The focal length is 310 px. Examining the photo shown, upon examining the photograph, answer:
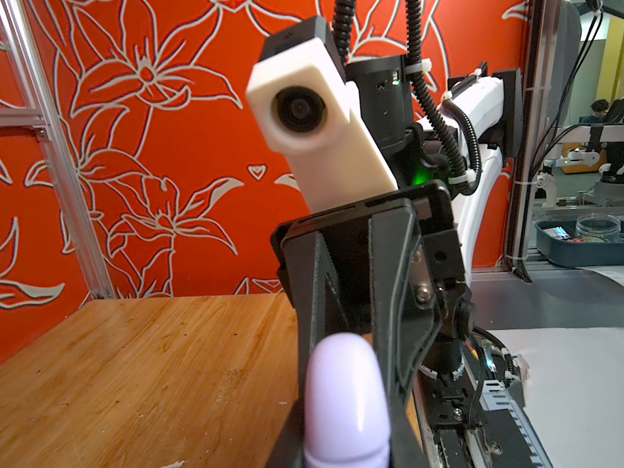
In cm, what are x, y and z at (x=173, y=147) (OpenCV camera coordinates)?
(-30.5, -18.1, 73.3)

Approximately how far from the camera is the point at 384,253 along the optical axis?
0.424ft

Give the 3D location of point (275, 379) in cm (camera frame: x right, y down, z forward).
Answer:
(-5.3, 20.6, 48.1)

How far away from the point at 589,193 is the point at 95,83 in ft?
4.94

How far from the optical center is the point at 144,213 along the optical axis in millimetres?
795

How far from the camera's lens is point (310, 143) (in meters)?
0.14

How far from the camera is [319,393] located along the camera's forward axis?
78mm

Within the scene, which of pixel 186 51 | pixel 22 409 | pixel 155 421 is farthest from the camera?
pixel 186 51

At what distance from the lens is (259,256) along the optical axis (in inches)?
31.16

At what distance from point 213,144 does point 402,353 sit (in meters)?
0.68

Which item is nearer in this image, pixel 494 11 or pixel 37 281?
pixel 494 11

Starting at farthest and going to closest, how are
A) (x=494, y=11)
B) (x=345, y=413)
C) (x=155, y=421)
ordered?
(x=494, y=11) → (x=155, y=421) → (x=345, y=413)

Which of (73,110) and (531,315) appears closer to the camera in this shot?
(531,315)

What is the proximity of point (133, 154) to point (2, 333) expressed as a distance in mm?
401

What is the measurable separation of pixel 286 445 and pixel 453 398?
0.40 meters

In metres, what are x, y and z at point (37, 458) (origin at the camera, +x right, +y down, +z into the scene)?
(-0.334, 0.258, 0.419)

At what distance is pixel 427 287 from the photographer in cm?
14.8

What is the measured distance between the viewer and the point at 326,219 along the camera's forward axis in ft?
0.54

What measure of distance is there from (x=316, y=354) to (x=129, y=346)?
2.098 ft

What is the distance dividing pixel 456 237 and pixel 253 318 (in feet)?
1.78

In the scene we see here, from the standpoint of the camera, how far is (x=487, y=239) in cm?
69.9

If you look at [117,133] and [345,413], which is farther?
[117,133]

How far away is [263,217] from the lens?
758 millimetres
